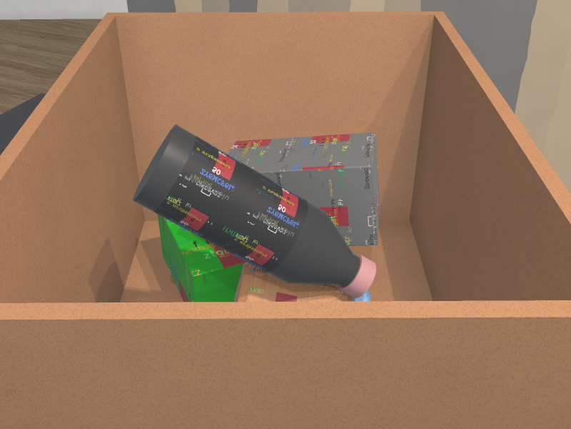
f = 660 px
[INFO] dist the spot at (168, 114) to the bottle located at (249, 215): 0.241m
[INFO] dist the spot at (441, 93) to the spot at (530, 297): 0.247m
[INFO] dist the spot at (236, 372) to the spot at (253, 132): 0.399m
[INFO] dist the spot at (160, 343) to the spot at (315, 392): 0.068m
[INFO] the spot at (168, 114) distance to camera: 0.631m
